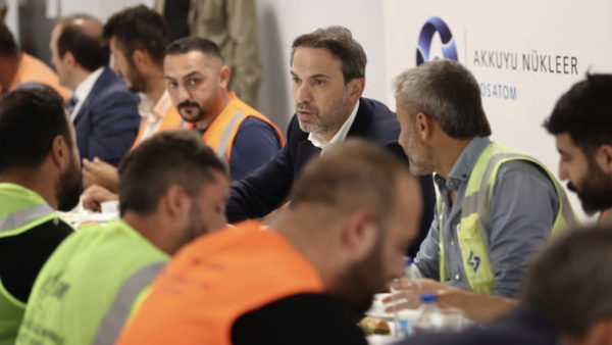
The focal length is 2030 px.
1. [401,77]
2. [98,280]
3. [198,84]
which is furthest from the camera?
[198,84]

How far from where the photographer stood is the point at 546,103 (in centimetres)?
812

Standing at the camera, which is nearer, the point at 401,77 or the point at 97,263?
the point at 97,263

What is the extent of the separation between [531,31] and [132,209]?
3.92 meters

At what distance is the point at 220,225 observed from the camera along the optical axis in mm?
4683

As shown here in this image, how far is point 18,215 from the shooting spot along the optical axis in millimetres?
5606

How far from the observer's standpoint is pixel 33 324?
4490mm

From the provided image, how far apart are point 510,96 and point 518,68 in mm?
169

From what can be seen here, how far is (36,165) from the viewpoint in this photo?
5.98 metres

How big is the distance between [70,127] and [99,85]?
5.83 m

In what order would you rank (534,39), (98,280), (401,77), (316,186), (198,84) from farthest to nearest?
(198,84), (534,39), (401,77), (98,280), (316,186)

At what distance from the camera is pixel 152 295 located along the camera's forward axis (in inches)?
138

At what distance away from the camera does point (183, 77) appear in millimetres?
9850

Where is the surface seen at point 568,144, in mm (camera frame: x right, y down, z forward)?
(712, -76, 5500)

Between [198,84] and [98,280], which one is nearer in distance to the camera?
[98,280]

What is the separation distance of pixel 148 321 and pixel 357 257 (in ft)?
1.28

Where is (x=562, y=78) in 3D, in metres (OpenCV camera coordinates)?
(1.00, -0.37, 7.91)

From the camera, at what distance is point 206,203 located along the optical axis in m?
4.56

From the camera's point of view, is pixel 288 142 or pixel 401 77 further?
pixel 288 142

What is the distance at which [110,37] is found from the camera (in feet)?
38.8

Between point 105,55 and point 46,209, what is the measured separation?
724cm

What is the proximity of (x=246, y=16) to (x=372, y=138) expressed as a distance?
6.22m

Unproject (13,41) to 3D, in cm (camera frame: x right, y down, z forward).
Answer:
(-208, -93, 1444)
